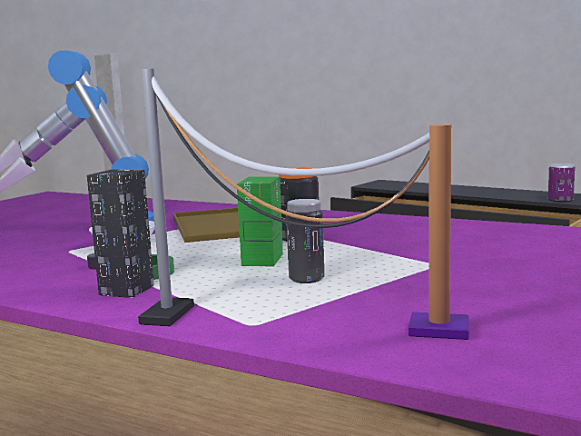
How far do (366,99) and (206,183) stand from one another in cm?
110.4

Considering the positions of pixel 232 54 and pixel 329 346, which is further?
pixel 232 54

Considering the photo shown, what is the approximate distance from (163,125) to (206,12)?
709mm

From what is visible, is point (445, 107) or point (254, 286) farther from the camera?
point (445, 107)

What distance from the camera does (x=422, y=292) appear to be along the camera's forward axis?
1.089 m

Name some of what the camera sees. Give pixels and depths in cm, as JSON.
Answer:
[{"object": "box", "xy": [260, 227], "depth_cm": 125.9}]

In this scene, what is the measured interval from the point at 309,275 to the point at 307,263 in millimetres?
21

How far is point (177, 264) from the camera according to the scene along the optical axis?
1.311 meters

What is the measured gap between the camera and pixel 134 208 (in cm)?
111.1

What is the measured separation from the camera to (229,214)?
1773 millimetres

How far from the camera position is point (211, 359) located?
2.966ft

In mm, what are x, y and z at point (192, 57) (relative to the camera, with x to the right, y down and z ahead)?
(-581, -944, 3967)

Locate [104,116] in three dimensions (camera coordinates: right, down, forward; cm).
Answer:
(-43.9, -24.0, 159.3)

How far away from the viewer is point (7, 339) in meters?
3.166

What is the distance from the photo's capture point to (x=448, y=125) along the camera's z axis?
855 millimetres

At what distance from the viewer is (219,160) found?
410.0 centimetres

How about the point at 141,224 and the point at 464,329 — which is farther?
the point at 141,224
